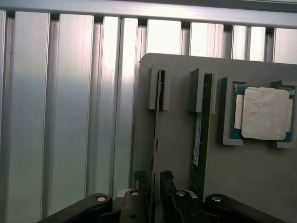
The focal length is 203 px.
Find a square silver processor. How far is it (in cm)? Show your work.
Location: (265, 113)
Endpoints: (235, 111), (292, 115)
Apparent size = √((292 − 235)² + (115 − 111)²) = 57 px
Real size ≈ 4.9 cm
Depth = focal length × real size / apparent size = 203 × 4.9 / 57 = 17.5 cm
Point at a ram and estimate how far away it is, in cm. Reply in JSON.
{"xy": [155, 132], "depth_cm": 16.0}
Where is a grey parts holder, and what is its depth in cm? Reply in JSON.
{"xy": [177, 137], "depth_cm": 17.8}
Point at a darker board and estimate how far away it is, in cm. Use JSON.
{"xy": [198, 137], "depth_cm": 16.6}
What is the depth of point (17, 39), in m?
0.18
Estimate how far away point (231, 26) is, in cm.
18.7
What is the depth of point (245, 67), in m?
0.18
